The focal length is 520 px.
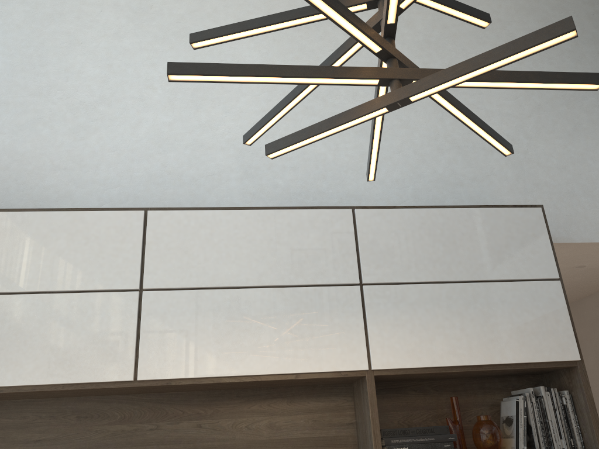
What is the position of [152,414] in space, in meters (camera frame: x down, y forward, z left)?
(0.89, 2.41, 0.68)

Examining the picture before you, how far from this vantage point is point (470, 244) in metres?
2.56

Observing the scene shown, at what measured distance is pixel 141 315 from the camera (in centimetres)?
226

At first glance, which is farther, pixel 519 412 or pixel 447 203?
pixel 447 203

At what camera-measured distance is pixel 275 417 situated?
2466 mm

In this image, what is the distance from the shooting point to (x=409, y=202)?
3.01m

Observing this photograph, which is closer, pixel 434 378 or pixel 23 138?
pixel 434 378

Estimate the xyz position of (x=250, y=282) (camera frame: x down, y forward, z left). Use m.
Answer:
(0.26, 2.37, 0.23)

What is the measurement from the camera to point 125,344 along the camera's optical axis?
7.23ft

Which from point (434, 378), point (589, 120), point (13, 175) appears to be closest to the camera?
point (434, 378)

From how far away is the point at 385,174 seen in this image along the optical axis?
10.1ft

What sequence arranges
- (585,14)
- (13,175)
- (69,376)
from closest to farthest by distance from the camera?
(69,376), (13,175), (585,14)

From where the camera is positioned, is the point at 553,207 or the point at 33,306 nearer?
the point at 33,306

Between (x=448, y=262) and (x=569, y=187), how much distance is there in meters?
1.21

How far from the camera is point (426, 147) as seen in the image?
3.17 m

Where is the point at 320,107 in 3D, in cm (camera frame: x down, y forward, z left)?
(-72, 320, -13)

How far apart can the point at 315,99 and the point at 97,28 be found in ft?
4.71

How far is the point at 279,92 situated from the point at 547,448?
7.80 feet

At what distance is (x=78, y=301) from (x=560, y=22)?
6.86 feet

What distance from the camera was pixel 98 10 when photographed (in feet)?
10.9

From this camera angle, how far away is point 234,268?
239cm

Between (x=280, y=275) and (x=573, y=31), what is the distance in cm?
175

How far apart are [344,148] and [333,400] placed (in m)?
1.44
